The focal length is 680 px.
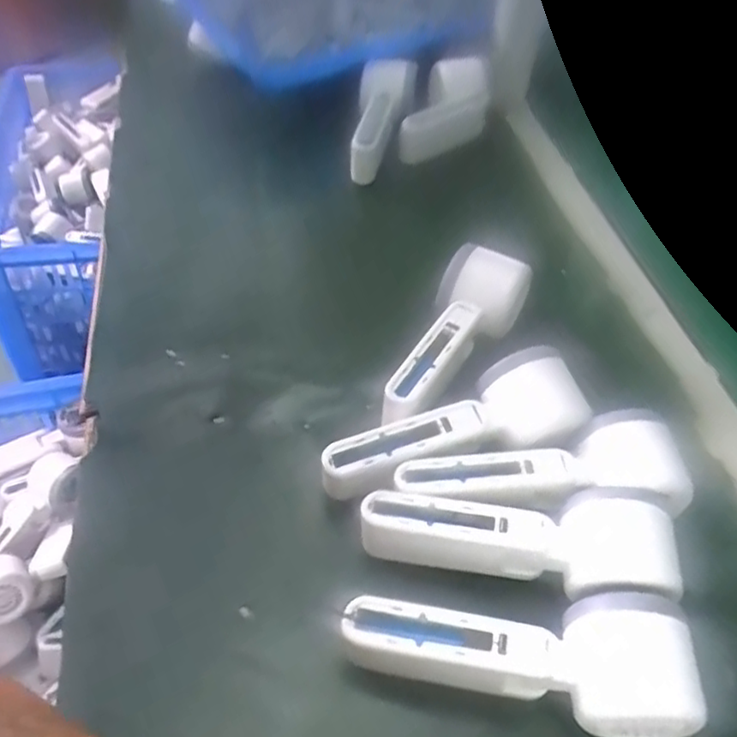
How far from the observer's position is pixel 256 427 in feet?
1.426

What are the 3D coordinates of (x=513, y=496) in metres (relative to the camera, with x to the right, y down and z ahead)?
(0.081, 0.071, 0.377)

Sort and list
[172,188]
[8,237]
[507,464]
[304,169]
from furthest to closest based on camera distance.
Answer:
[8,237] > [304,169] > [172,188] > [507,464]

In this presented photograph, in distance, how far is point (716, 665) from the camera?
1.130 ft

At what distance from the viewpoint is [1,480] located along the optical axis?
76.4cm

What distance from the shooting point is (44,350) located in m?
1.069

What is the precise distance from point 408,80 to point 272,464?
0.417m

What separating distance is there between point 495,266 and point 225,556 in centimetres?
26.4

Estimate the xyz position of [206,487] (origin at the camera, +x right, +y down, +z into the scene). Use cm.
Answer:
(-9.8, 7.2, 41.1)

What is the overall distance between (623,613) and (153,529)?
0.256m

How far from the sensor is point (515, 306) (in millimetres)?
483

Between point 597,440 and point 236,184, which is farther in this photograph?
point 236,184

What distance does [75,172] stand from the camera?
105.4 centimetres

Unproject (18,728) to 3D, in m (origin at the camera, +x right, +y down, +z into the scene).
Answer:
(-0.131, 0.134, 0.253)

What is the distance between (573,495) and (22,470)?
2.109ft

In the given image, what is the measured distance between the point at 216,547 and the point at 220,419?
86 millimetres

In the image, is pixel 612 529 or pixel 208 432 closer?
pixel 612 529

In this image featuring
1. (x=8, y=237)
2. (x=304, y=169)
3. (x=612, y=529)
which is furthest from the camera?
(x=8, y=237)

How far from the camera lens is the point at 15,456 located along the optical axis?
778 millimetres

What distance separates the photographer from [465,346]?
45.8cm

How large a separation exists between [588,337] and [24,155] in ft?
2.899

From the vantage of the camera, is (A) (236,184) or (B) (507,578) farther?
(A) (236,184)

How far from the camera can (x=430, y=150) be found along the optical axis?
63.6cm
